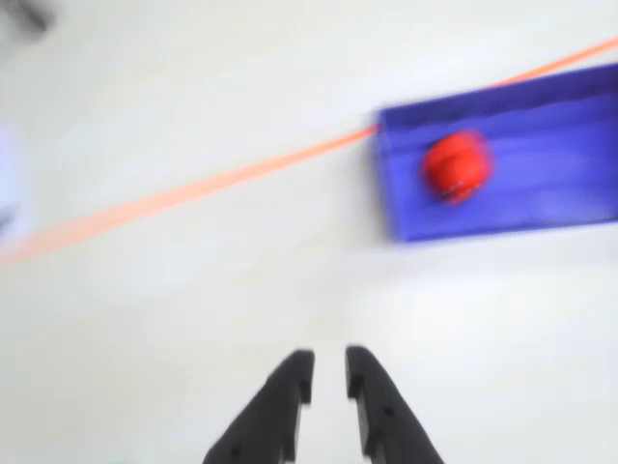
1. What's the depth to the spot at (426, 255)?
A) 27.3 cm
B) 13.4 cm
A) 27.3 cm
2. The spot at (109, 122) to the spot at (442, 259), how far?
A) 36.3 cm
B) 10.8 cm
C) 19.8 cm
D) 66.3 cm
A) 36.3 cm
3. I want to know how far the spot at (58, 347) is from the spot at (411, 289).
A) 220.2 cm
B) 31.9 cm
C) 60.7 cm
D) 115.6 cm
B) 31.9 cm
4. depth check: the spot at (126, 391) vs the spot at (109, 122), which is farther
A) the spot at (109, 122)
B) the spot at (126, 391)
A) the spot at (109, 122)
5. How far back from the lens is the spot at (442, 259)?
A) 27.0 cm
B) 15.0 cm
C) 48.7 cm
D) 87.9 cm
A) 27.0 cm
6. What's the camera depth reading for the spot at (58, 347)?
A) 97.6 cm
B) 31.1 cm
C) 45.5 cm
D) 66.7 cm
B) 31.1 cm
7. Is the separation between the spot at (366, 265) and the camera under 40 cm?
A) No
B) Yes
B) Yes
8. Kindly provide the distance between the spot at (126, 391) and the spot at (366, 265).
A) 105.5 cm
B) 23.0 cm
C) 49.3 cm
B) 23.0 cm
